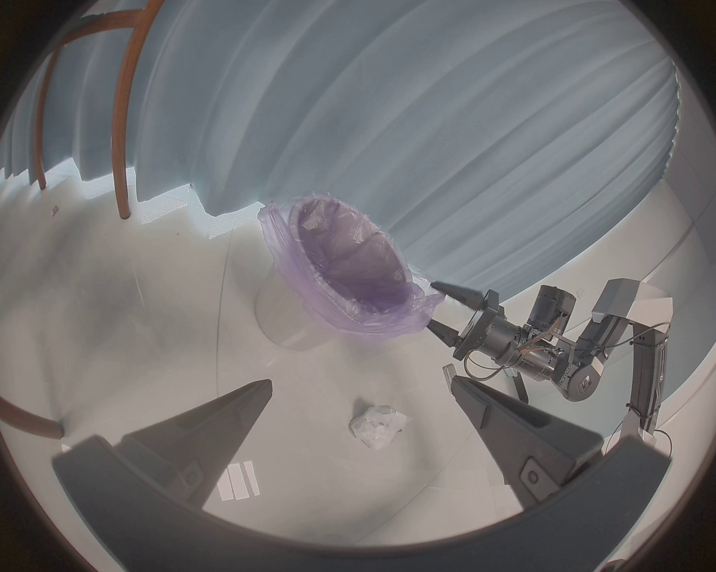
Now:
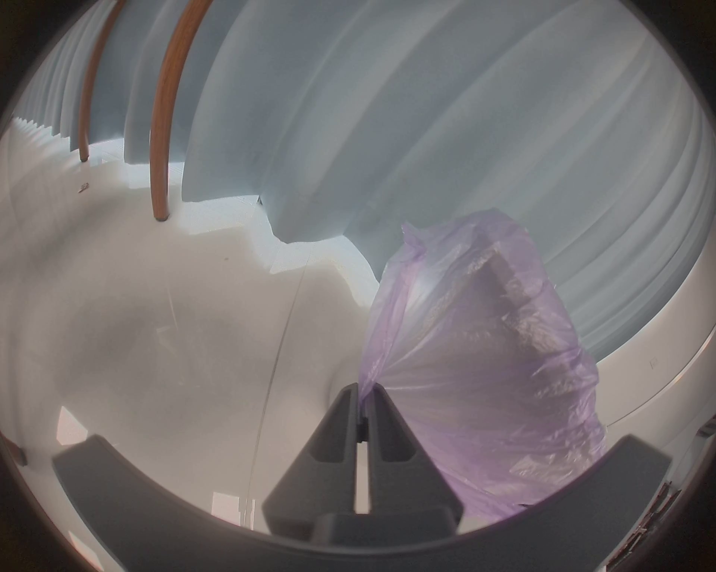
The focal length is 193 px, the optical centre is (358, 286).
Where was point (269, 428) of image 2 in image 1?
[222, 332]
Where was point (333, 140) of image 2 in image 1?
[234, 143]
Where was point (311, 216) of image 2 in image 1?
[229, 194]
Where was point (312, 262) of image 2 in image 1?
[237, 225]
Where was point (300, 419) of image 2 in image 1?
[241, 324]
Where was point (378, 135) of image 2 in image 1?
[264, 133]
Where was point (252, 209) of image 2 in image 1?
[188, 193]
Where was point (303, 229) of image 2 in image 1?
[226, 204]
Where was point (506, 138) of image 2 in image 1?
[363, 117]
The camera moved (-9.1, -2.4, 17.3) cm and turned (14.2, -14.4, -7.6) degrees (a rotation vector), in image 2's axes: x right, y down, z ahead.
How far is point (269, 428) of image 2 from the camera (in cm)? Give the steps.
Same point in image 1: (222, 332)
Lens distortion: too large to triangulate
Estimated depth ~ 18.4 cm
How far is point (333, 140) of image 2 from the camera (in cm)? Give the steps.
Same point in image 1: (234, 143)
Lens distortion: too large to triangulate
Estimated depth ~ 22.4 cm
